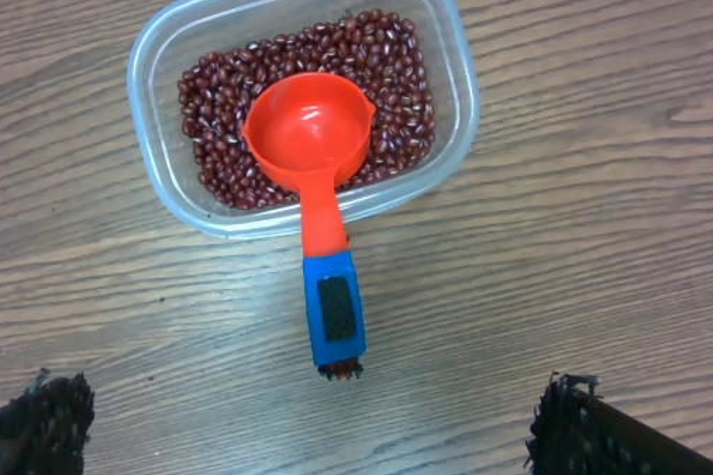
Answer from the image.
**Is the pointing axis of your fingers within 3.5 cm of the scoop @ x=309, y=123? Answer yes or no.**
Yes.

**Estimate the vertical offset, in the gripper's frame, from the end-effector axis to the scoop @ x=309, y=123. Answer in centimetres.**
Up by 2.3 cm.

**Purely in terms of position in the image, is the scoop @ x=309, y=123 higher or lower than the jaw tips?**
Higher.

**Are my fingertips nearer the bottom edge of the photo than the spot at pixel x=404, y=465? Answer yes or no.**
No.

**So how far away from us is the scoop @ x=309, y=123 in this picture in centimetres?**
Approximately 25.4 cm.

